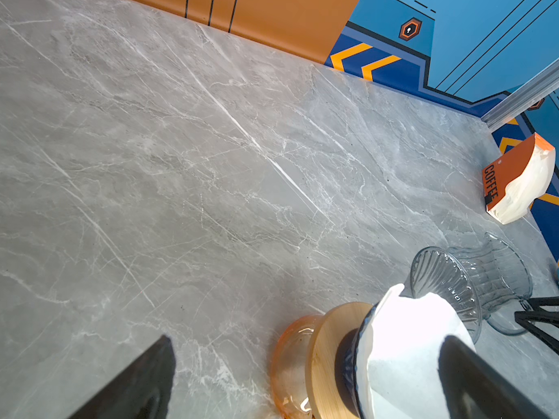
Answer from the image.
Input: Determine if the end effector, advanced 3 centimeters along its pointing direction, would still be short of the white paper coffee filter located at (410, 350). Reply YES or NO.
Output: YES.
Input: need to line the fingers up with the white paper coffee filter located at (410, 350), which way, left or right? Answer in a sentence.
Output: With the gripper as reference, the white paper coffee filter located at (410, 350) sits to the right.
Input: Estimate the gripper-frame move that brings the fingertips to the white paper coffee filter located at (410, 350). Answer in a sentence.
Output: The TCP reaches the white paper coffee filter located at (410, 350) after a tool-frame translation of 8.0 centimeters to the right, 10.7 centimeters down and 7.7 centimeters forward.
